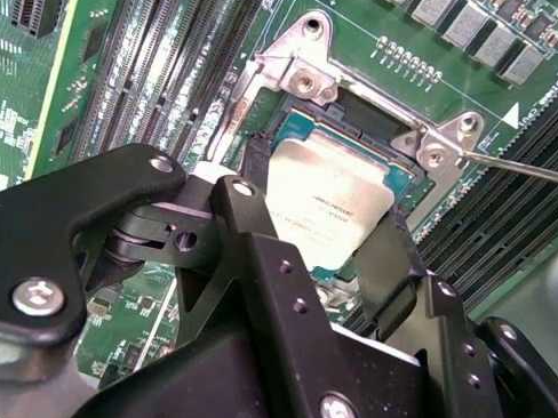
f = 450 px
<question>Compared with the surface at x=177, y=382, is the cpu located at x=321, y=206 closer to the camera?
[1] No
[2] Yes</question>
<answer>[1]</answer>
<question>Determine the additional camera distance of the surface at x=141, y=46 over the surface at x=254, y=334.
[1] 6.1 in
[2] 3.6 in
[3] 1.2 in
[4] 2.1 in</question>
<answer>[4]</answer>
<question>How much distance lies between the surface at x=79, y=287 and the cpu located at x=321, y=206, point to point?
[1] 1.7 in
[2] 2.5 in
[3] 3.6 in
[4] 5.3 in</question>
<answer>[3]</answer>
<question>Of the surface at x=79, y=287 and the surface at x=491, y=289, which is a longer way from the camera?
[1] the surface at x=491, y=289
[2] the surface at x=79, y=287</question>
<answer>[1]</answer>
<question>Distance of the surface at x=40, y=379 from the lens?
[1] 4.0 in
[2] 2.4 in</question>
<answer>[2]</answer>
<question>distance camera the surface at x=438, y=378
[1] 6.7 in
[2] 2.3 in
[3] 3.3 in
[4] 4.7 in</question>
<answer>[3]</answer>
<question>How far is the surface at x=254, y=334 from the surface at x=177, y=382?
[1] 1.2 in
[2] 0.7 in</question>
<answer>[2]</answer>
